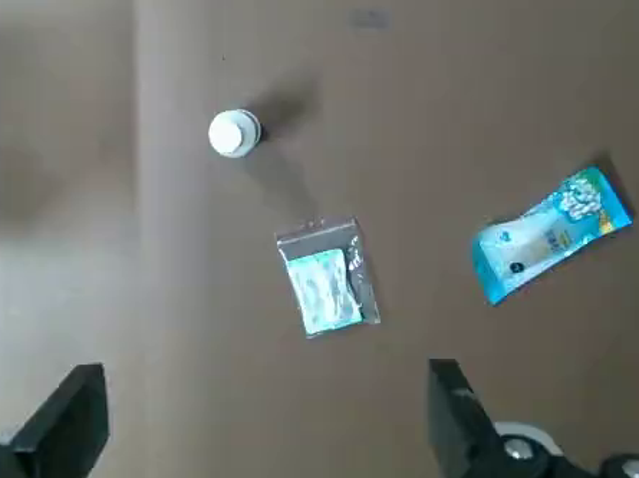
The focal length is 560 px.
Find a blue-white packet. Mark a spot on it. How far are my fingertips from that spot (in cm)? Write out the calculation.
Where the fingertips would meet: at (271, 366), depth: about 15.6 cm
Blue-white packet: at (511, 251), depth: about 60.3 cm
Forward = object depth - fingertip depth = 60.3 - 15.6 = 44.7 cm
Right of the fingertips: about 23.7 cm
Down from the fingertips: about 3.2 cm
Distance = sqrt(forward^2 + right^2 + down^2) = sqrt(44.7^2 + 23.7^2 + 3.2^2) = 50.7 cm
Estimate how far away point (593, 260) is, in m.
0.611
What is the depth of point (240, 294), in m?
0.629
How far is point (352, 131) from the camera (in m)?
0.601
